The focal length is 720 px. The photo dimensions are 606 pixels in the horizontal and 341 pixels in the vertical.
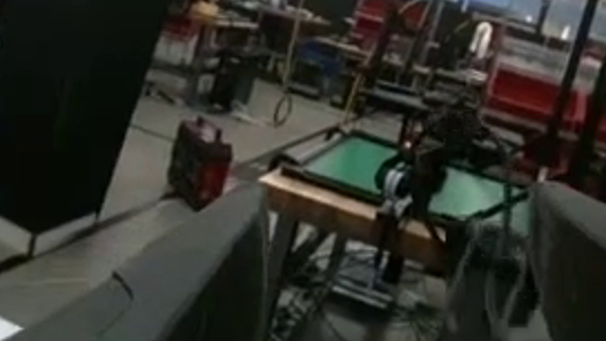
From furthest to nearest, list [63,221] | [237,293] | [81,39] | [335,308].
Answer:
1. [63,221]
2. [81,39]
3. [335,308]
4. [237,293]

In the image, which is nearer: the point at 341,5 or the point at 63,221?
the point at 63,221

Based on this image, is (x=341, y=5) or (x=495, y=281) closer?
(x=495, y=281)

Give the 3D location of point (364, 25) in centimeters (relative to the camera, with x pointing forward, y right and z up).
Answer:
(576.0, 50.0, 117.7)

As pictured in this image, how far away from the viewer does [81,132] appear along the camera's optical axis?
334.8 cm

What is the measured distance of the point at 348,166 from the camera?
231.6cm

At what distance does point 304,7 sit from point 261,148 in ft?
4.710

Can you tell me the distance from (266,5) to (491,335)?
5730 millimetres

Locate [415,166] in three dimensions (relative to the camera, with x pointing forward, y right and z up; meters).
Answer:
(1.890, 0.297, 0.014)

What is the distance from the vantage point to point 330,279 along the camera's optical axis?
297.1 centimetres

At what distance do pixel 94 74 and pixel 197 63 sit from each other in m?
2.682

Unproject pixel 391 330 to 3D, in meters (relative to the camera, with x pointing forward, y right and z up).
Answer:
(2.719, 0.328, -0.585)

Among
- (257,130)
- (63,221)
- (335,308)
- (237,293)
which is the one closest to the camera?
(237,293)

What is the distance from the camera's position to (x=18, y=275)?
119.64 inches

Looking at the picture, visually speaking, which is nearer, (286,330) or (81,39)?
(286,330)

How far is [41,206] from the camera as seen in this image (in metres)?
3.298

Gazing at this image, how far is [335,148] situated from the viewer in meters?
2.490

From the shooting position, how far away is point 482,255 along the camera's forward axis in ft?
1.607

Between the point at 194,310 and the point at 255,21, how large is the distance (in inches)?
238.25

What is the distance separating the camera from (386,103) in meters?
3.375

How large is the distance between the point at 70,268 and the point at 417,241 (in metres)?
1.899

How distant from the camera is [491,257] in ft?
1.591

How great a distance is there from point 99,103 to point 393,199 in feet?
6.329
